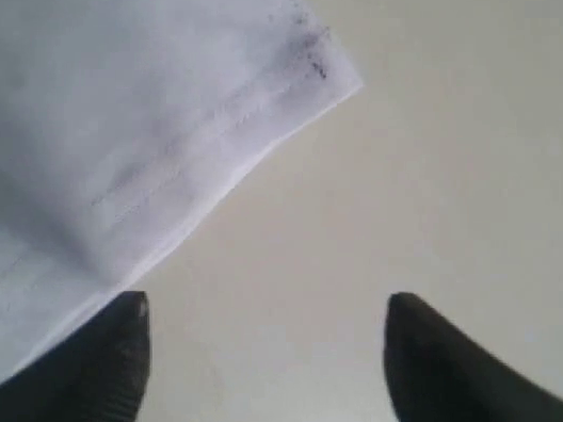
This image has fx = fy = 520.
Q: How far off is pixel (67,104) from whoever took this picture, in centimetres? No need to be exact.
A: 15
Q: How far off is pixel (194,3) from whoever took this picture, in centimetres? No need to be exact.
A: 16
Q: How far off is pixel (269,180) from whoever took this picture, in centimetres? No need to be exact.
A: 17
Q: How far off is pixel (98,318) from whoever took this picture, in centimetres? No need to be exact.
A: 10
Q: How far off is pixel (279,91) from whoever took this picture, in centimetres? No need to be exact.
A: 17
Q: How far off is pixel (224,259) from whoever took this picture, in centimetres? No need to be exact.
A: 17
